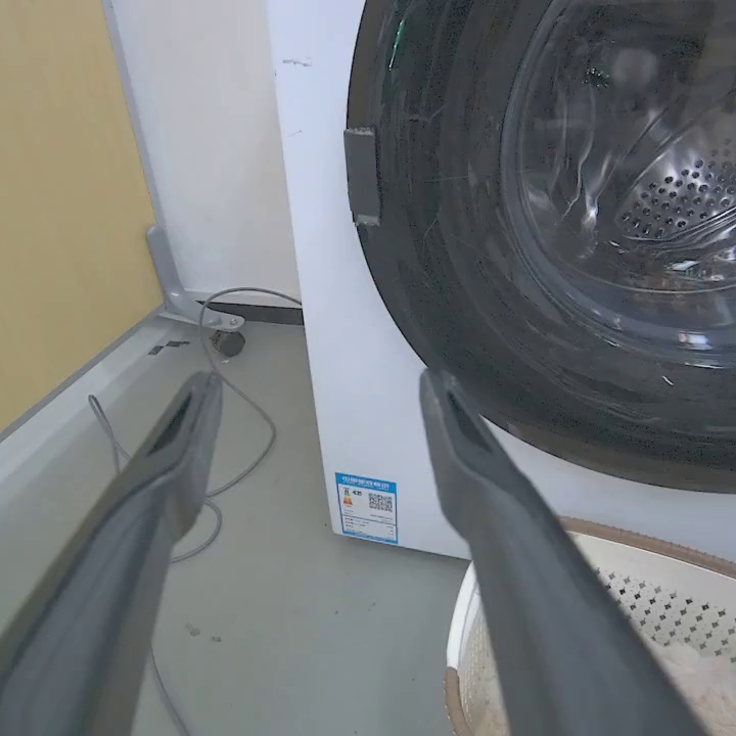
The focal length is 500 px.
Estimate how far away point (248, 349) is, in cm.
108.5
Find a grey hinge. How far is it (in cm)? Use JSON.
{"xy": [360, 174], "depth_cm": 32.4}
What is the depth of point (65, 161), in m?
0.830
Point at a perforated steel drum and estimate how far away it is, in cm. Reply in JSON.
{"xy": [702, 174], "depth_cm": 34.1}
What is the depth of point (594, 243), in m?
0.378
